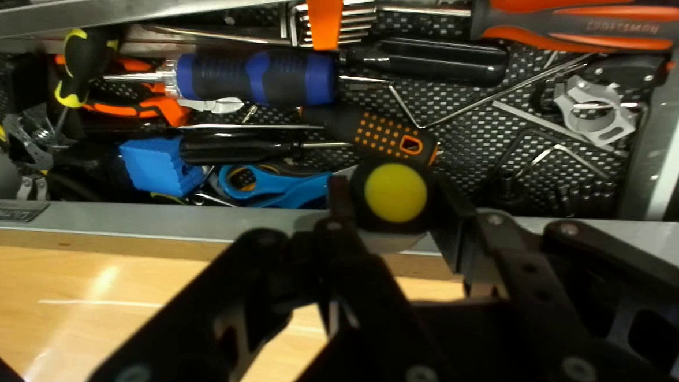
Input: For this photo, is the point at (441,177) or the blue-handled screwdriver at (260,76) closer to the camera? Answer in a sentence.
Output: Weighing the point at (441,177) against the blue-handled screwdriver at (260,76) for camera distance, the nearer is the point at (441,177).
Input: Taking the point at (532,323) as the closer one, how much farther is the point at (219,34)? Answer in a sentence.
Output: From the camera, the point at (219,34) is more distant than the point at (532,323) by 27.9 cm.
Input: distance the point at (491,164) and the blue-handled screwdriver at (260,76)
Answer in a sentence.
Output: From the point at (491,164) to the blue-handled screwdriver at (260,76) it is 21.6 cm.
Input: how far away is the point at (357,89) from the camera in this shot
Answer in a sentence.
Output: The distance between the lens and the point at (357,89) is 36.9 cm.
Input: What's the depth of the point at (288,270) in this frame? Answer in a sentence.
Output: The distance from the camera to the point at (288,270) comes out to 11.5 cm.
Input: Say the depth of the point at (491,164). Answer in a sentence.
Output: In camera coordinates, the point at (491,164) has a depth of 38.4 cm.
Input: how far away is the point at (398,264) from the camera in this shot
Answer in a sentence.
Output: The distance from the camera to the point at (398,264) comes out to 24.2 cm.
